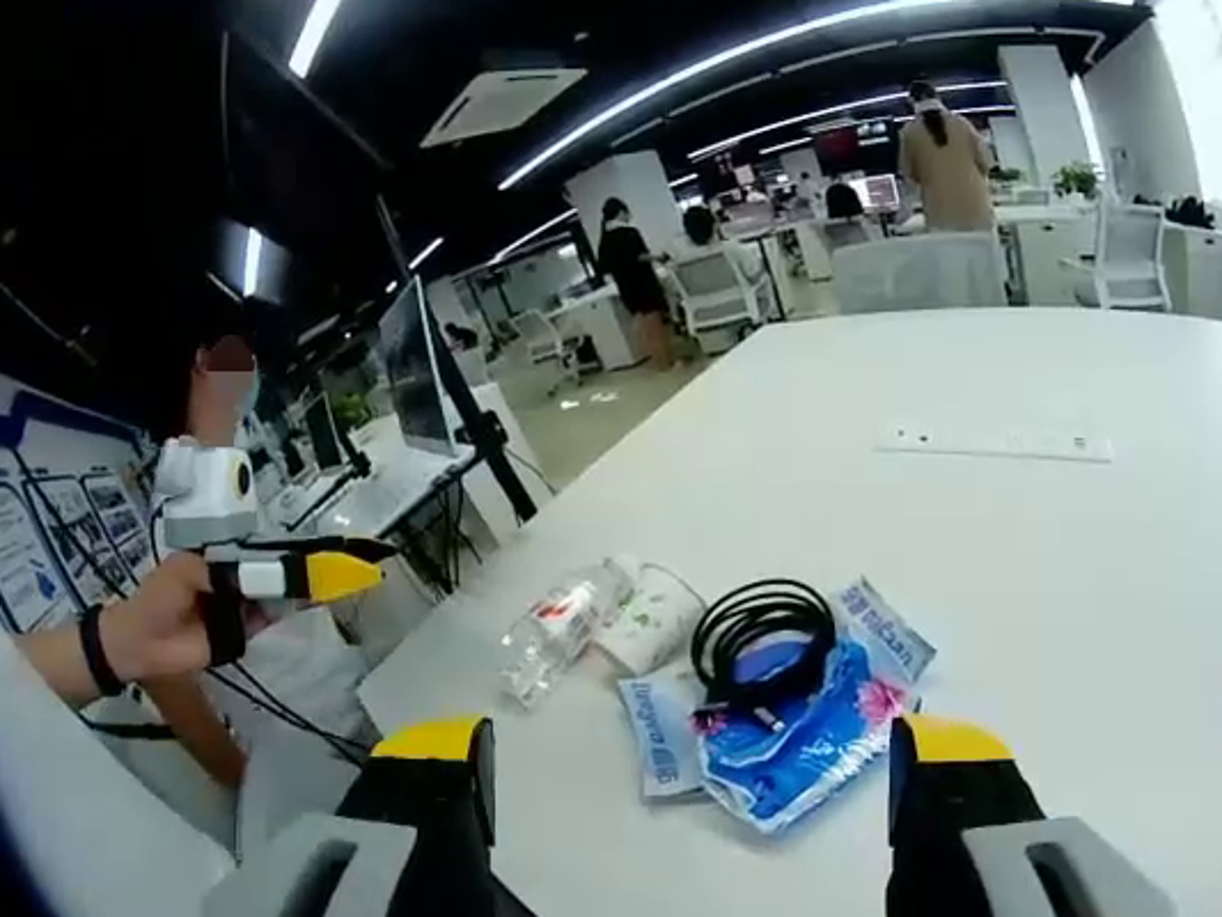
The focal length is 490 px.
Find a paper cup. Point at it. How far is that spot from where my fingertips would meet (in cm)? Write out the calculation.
Where the fingertips would meet: pixel (716, 705), depth ~ 12.8 cm
Paper cup: pixel (652, 624), depth ~ 36.3 cm
Forward = object depth - fingertip depth = 36.3 - 12.8 = 23.5 cm
Right of the fingertips ~ -3.0 cm
Down from the fingertips ~ 3.4 cm
Straight-line distance = sqrt(forward**2 + right**2 + down**2) = sqrt(23.5**2 + (-3.0)**2 + 3.4**2) = 23.9 cm
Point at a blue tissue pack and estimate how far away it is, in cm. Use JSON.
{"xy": [771, 773], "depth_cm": 25.0}
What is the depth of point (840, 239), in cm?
242.6
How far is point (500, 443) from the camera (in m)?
0.758
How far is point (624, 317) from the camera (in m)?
4.145
